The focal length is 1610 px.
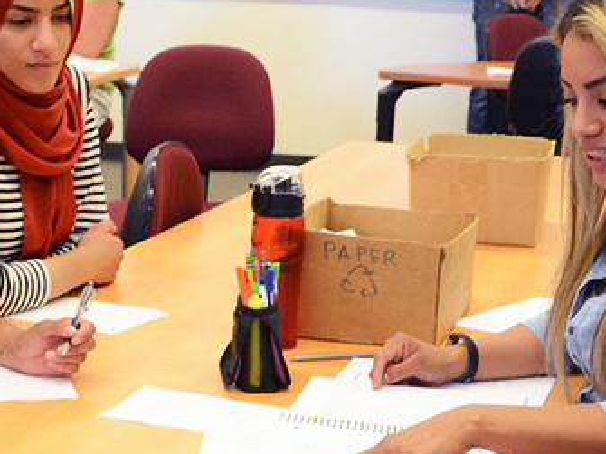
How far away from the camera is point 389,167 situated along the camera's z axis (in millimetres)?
3854

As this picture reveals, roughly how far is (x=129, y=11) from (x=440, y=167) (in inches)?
197

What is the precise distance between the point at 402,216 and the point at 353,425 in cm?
71

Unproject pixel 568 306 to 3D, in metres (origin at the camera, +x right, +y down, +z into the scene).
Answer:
(0.34, 0.10, 2.10)

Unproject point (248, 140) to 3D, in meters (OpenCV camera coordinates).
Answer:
(-0.17, -0.27, 4.99)

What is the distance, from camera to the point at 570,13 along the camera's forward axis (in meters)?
2.01

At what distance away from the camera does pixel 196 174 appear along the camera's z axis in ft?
11.0

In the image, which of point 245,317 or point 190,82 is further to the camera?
point 190,82

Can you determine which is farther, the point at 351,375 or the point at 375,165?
the point at 375,165

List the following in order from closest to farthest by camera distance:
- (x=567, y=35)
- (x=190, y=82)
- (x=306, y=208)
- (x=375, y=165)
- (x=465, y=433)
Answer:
1. (x=465, y=433)
2. (x=567, y=35)
3. (x=306, y=208)
4. (x=375, y=165)
5. (x=190, y=82)

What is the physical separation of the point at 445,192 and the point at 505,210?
116 mm

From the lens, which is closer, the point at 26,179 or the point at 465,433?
the point at 465,433

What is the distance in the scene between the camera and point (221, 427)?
1870 millimetres

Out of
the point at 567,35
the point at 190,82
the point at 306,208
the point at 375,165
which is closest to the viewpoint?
the point at 567,35

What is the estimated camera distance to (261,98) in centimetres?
499

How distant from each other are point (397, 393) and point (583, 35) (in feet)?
1.61

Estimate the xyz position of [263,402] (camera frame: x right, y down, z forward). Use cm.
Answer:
(-5, 22, 200)

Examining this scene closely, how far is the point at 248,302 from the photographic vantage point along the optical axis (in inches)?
79.2

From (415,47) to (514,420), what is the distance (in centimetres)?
595

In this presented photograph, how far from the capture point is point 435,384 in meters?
2.09

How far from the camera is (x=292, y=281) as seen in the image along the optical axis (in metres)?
2.28

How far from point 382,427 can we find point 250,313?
25 centimetres

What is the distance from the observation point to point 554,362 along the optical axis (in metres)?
2.14
